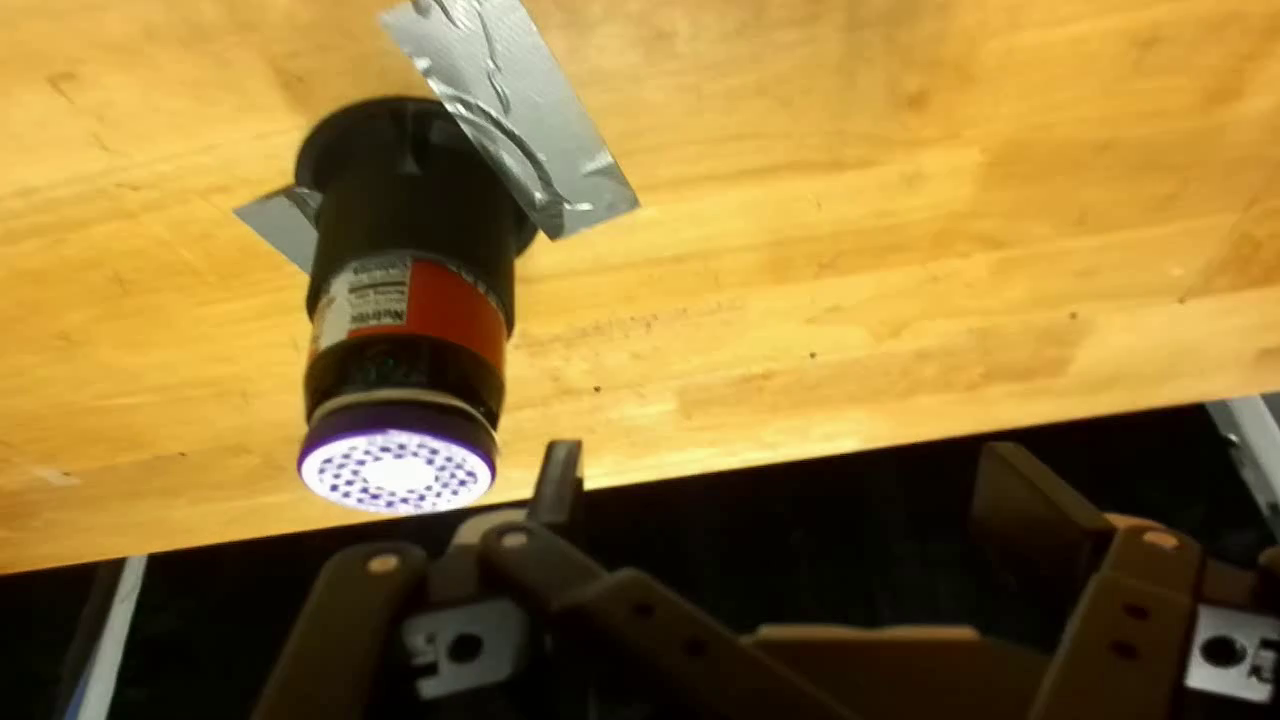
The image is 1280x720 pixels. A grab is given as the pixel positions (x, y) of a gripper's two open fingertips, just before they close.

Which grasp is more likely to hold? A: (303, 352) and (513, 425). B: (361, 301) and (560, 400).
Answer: A

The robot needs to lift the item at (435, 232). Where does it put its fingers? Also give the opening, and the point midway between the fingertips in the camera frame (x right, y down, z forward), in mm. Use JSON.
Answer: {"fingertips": [[283, 369], [513, 423]], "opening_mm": 86, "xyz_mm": [-86, 13, 269]}

